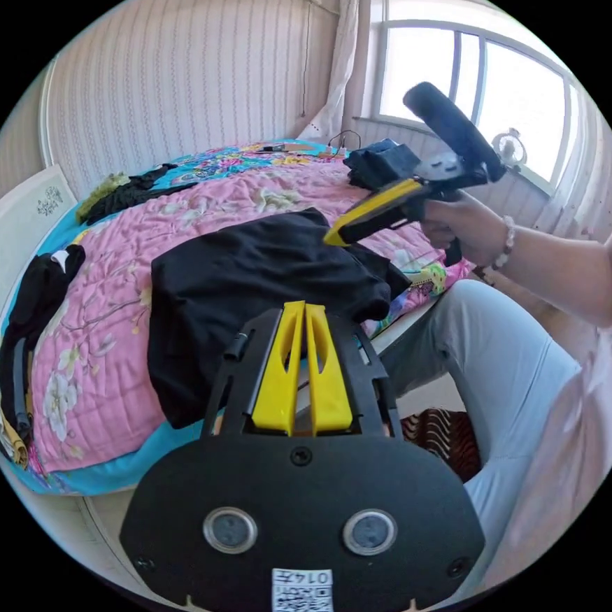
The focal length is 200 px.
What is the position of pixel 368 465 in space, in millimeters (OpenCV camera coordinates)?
(17, 45, 43)

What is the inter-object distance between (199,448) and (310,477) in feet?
0.112

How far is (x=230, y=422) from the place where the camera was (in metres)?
0.059

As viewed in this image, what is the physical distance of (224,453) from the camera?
1.80 inches

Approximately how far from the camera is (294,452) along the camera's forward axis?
48 millimetres

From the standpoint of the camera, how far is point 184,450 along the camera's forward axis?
0.045 meters

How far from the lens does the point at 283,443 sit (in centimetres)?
5.0

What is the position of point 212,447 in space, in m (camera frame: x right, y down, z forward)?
(-0.029, 0.043, 0.047)

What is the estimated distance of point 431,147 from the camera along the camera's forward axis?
0.648m

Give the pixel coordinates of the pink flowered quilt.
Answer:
(103, 351)

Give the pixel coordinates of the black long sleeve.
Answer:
[250, 278]

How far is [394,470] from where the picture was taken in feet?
0.135

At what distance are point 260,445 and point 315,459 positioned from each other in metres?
0.016

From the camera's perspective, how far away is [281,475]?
42 mm
